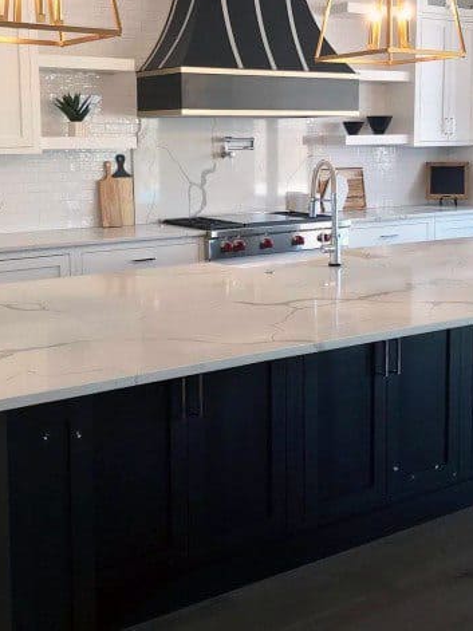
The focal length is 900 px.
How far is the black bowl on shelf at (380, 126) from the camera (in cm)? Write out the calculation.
Edge pixels: (366, 119), (392, 119)
Physical span ≈ 20.3 cm
Span in pixels = 392 - 366 = 26 px
Distance from the camera = focal length * physical span / span in pixels = 900 * 20.3 / 26 = 702.7 cm
